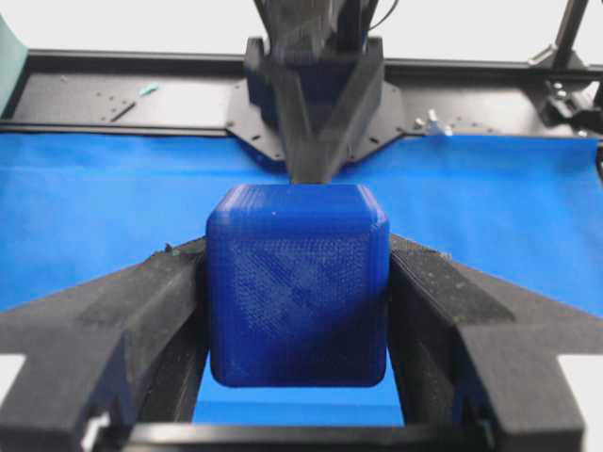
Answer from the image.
How much distance lies between the block at (297, 298) and pixel (504, 76), point to point in millimeters? Roughly is fine. It comes to 752 mm.
whats closer to the camera the block at (297, 298) or pixel (60, 21) That's the block at (297, 298).
Find the distance between pixel (430, 335) and the camera. Measure in millimeters. Roughly is fine. Its depth is about 106 mm.
How far is pixel (497, 254) from where the picture was taken in millimeters? Roughly is fine. That's 554 mm.
Find the distance between pixel (350, 324) and the camera. Measure in millimeters. Roughly is fine. I'd estimate 112 mm.
Could you tell me how far apart pixel (409, 336) and pixel (350, 324) really are in millimeters? Roughly is fine. Roughly 28 mm.
Which sits in front relative to the camera, pixel (504, 76) or pixel (215, 189)? Pixel (215, 189), it seems.
I'd like the distance from the camera to pixel (409, 336). Measure in millimeters. Roughly is fine. Maybe 134 mm.
